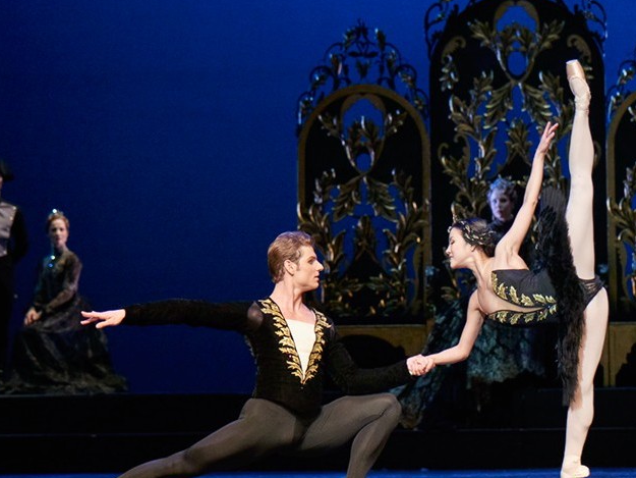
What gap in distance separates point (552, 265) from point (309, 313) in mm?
858

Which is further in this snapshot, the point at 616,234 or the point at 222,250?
the point at 222,250

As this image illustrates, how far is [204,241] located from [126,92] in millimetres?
1180

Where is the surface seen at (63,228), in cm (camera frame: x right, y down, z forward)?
(-145, -6, 1559)

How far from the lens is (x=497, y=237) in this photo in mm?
9446

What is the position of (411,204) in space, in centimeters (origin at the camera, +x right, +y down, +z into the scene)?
(52, -19, 1505)

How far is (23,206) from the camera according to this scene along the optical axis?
62.5 feet

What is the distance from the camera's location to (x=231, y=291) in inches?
732

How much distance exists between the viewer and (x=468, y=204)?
49.1ft

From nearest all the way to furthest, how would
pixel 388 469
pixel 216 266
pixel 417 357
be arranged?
1. pixel 417 357
2. pixel 388 469
3. pixel 216 266

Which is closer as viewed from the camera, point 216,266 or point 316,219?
point 316,219

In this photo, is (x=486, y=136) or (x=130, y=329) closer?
(x=486, y=136)

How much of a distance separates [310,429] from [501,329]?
4.77 meters

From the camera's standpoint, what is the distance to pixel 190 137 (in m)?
18.9

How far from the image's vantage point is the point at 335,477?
12372 millimetres

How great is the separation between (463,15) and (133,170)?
14.4 ft

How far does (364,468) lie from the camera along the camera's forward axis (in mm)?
8611

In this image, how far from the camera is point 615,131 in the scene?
14817 millimetres

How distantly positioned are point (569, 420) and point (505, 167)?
6.20 metres

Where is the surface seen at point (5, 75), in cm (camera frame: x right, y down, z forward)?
(-218, -114, 1907)

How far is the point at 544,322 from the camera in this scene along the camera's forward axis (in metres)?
9.07

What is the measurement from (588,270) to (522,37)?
628cm

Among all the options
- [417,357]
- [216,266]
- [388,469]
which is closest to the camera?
[417,357]
